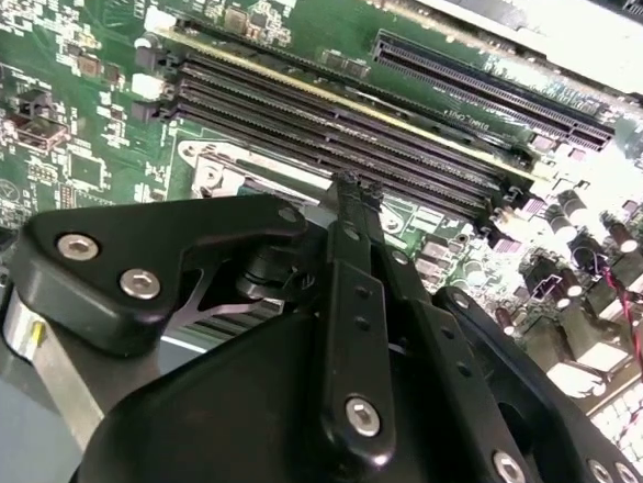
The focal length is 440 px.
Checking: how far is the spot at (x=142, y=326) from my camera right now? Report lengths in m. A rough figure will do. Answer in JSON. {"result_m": 0.07}
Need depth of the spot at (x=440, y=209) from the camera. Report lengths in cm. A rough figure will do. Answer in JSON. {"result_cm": 18}
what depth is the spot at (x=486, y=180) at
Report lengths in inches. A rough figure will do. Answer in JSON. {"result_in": 7}
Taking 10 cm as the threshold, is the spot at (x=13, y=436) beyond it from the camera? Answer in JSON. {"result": true}
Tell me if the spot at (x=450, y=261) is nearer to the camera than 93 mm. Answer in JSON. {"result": false}
